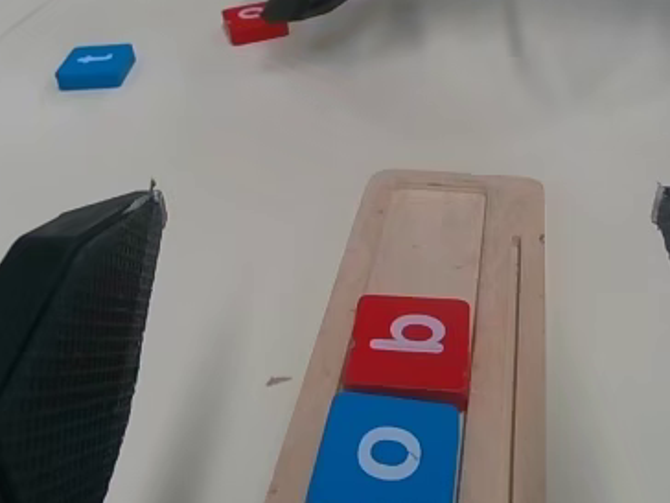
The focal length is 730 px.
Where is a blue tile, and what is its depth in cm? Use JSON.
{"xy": [387, 459], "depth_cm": 14.7}
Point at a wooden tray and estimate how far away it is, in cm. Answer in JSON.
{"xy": [446, 236], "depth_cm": 21.5}
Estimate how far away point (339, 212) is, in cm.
23.7
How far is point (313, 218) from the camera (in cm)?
23.6
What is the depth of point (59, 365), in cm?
6.9
